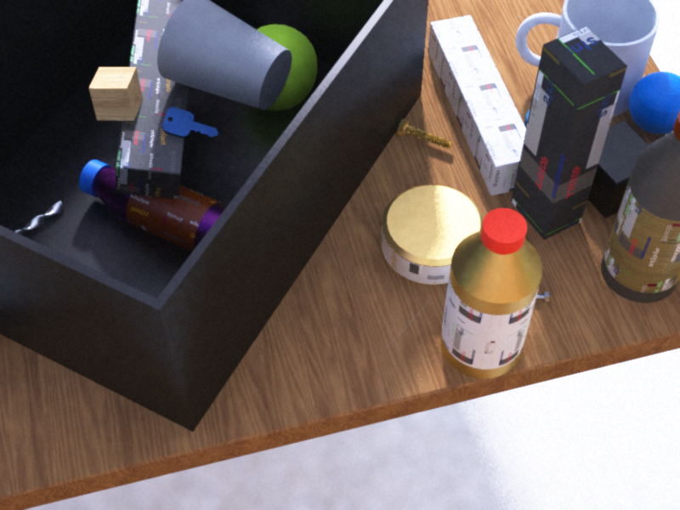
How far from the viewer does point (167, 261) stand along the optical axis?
870 mm

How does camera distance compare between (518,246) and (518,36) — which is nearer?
(518,246)

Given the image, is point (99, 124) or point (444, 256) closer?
point (444, 256)

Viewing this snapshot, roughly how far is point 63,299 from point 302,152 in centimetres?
20.0

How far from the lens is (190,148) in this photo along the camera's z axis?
944 millimetres

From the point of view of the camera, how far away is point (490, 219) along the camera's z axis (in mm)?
702

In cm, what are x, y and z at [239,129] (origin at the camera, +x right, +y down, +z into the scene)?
(-9.3, -11.6, 95.7)

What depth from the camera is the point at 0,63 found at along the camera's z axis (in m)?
0.874

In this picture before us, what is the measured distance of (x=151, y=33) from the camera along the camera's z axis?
2.908 ft

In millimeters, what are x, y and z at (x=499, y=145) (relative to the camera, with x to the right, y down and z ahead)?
(138, -95, 894)

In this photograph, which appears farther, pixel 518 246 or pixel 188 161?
pixel 188 161

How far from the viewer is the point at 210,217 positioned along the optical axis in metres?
0.838

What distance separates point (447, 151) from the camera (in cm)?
94.3

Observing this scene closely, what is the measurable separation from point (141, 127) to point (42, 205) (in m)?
0.137

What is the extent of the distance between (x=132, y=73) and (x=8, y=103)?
150mm

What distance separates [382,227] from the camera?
2.801ft

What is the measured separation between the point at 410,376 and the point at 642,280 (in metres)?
0.200
